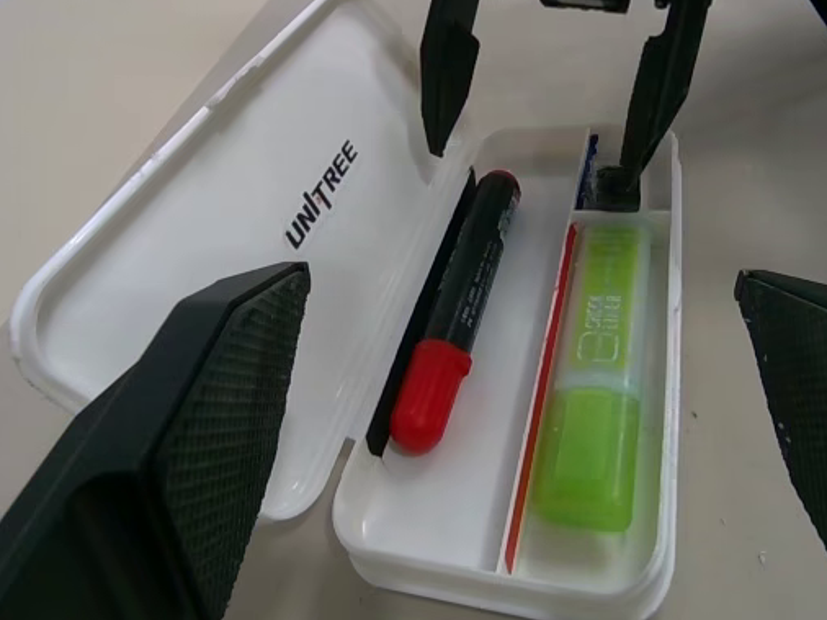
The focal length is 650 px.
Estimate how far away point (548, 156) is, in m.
0.299
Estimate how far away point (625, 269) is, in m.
0.221
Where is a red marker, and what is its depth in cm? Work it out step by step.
Location: (438, 367)
Edge pixels: (435, 303), (479, 320)
Size in pixels = sqrt((479 - 435)**2 + (320 - 303)**2) = 47 px
Actual size ~ 1.6 cm
Distance = focal length * actual size / size in pixels = 650 * 1.6 / 47 = 22.1 cm
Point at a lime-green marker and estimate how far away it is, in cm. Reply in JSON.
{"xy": [584, 476], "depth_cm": 17.1}
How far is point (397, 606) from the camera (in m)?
0.168
